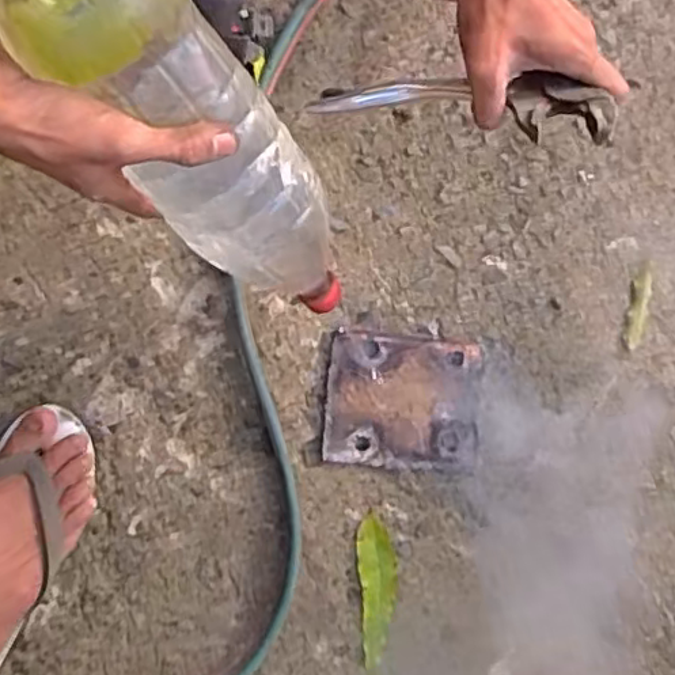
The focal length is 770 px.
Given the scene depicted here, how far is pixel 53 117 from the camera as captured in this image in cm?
38.7

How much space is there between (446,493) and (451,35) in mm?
450

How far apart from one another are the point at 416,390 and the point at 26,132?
1.437 feet

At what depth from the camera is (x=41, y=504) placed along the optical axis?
661 mm

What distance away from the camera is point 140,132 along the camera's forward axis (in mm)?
403

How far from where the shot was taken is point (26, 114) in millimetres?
382

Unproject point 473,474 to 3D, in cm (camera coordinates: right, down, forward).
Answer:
(12.8, 12.8, 72.8)

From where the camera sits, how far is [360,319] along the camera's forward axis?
733 mm

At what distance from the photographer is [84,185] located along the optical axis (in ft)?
1.456

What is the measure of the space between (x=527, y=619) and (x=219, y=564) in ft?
0.935

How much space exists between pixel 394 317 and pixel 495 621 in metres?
0.298

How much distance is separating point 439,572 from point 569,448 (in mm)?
169

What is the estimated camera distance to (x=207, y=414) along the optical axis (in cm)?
71.8

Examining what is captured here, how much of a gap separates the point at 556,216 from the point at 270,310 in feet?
0.969

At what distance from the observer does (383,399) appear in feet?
2.373

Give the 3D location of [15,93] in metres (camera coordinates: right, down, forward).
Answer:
(-0.158, -0.120, 0.379)

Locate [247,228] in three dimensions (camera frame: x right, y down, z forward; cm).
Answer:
(-5.5, -6.7, 47.7)

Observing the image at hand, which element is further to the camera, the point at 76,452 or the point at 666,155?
the point at 666,155

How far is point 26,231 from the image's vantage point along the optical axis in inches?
28.01
